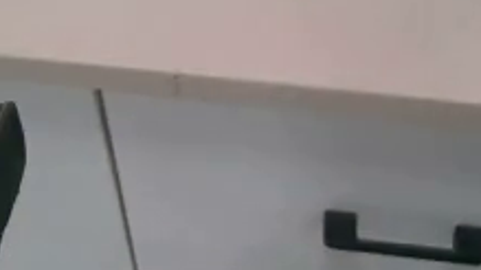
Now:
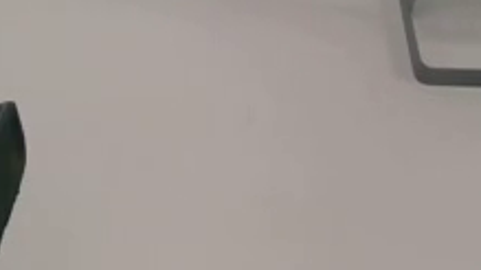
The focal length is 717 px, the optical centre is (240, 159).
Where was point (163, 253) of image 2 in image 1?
[281, 32]
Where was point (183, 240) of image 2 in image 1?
[298, 25]
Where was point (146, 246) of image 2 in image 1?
[267, 27]
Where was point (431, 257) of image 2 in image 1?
out of view
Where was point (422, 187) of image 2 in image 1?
out of view
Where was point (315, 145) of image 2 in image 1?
out of view
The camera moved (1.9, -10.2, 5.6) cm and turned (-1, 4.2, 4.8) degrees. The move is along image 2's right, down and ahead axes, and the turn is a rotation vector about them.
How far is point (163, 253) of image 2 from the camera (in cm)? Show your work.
In image 1: (281, 32)
Lens distortion: small
With the camera's turn undone = (281, 32) rotated by (1, -4.2, -4.8) degrees = (217, 18)
Parallax in y = 18 - 253 = -235 px
Pixels from centre = 18 - 159 = -141 px
Depth = (focal length · move down - pixels from centre · move ahead) / parallax = (717 · (-10.2) - (-141) · 5.6) / (-235) = (-7313.4 - (-789.6)) / (-235) = -6523.8 / (-235) = 27.8 cm
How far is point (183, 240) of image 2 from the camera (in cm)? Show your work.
In image 1: (298, 25)
Lens distortion: small
With the camera's turn undone = (298, 25) rotated by (1, -4.2, -4.8) degrees = (234, 10)
Parallax in y = 10 - 240 = -230 px
Pixels from centre = 10 - 159 = -149 px
Depth = (focal length · move down - pixels from centre · move ahead) / parallax = (717 · (-10.2) - (-149) · 5.6) / (-230) = (-7313.4 - (-834.4)) / (-230) = -6479 / (-230) = 28.2 cm
